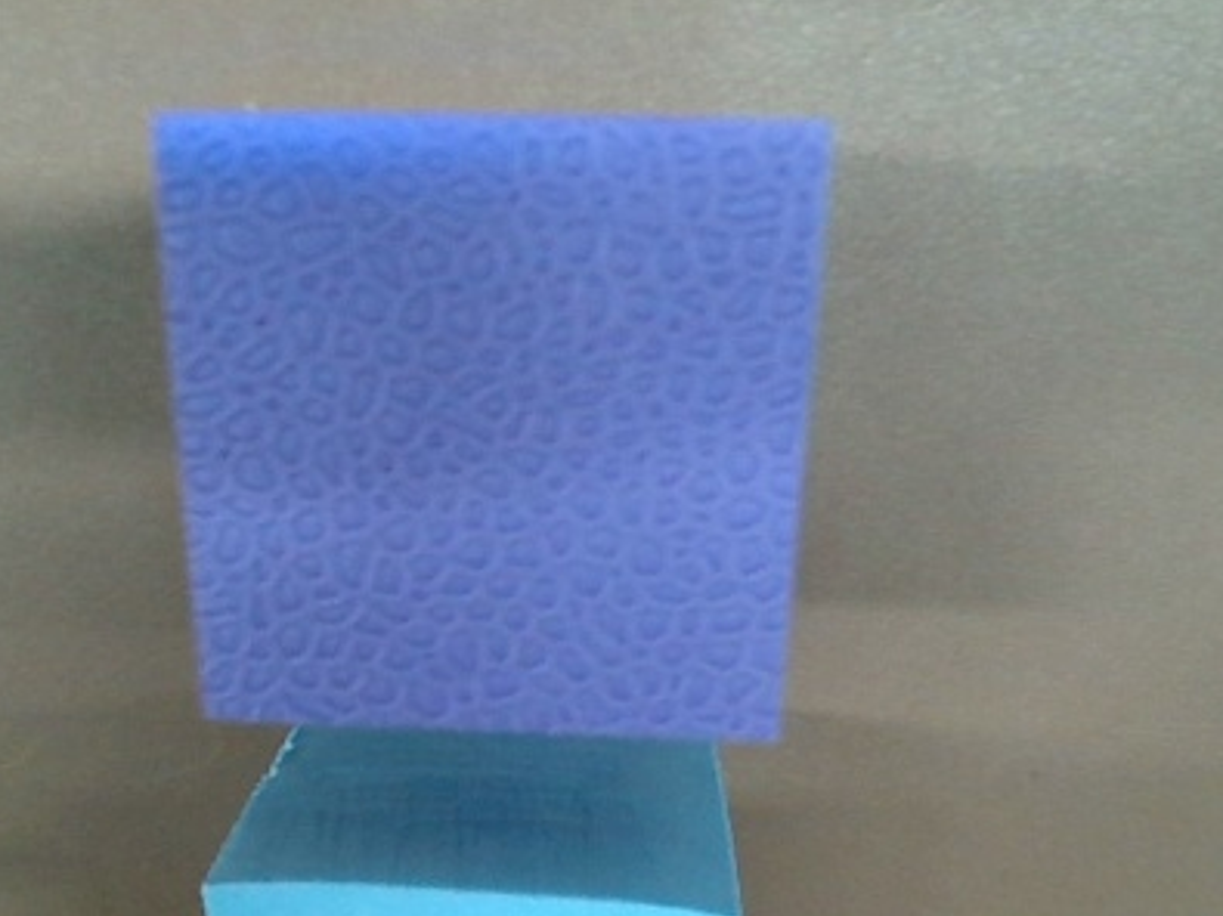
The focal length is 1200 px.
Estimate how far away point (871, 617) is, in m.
0.181
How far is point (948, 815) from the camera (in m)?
0.193
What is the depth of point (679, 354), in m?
0.108
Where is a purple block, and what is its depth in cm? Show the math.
Position in the image: (490, 357)
Edges: (178, 419), (807, 431)
Span in pixels = sqrt((807 - 178)^2 + (431 - 419)^2) = 629 px
Real span ≈ 5.9 cm
Distance from the camera = focal length * real span / span in pixels = 1200 * 5.9 / 629 = 11.3 cm
